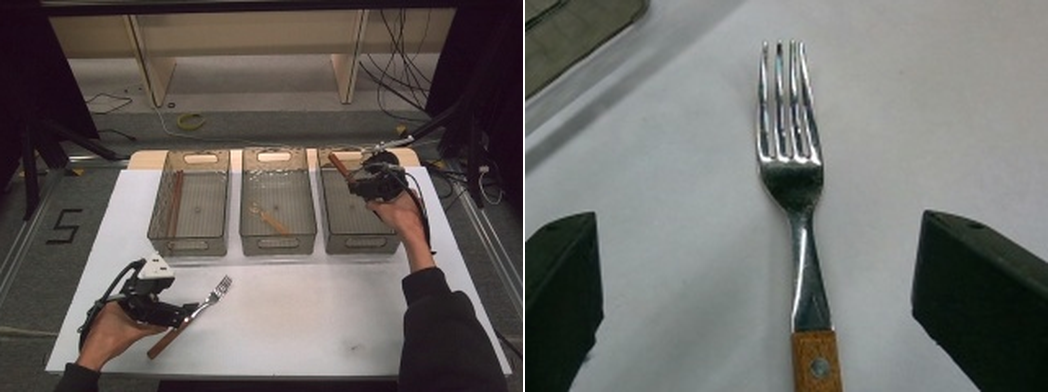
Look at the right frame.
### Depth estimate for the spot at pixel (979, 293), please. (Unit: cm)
8.4 cm

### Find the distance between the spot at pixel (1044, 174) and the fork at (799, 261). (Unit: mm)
102 mm

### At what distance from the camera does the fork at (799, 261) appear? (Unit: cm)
15.9 cm

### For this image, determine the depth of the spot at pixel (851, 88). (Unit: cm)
19.3 cm

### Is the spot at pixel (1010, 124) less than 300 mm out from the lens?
yes

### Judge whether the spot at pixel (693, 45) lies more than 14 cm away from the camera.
yes

